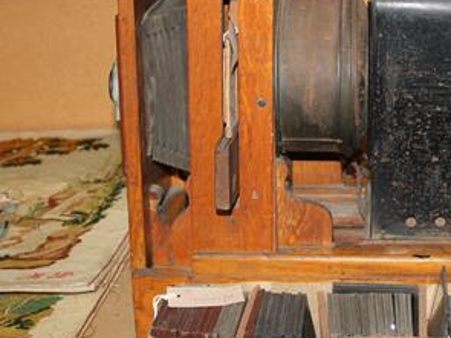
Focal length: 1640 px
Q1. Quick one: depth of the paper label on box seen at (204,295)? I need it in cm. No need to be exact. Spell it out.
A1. one hundred fifty-eight centimetres

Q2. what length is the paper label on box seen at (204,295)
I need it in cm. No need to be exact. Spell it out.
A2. eight centimetres

